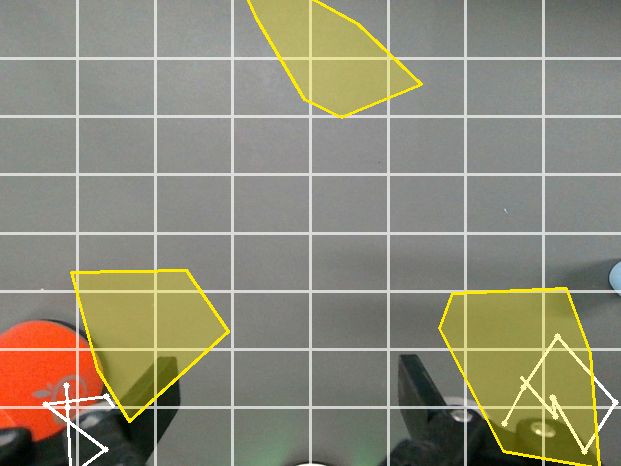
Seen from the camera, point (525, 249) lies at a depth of 54.1 centimeters.
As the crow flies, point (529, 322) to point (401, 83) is 40.1 centimeters.
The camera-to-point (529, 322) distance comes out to 56.6 centimeters.
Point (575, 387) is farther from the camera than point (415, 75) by 8.7 centimeters.
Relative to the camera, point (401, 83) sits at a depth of 50.0 centimeters.
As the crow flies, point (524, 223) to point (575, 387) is 28.3 centimeters.
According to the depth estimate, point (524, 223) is 53.2 centimeters from the camera.
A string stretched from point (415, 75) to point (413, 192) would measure 15.6 centimeters.
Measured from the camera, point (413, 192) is 53.2 centimeters away.
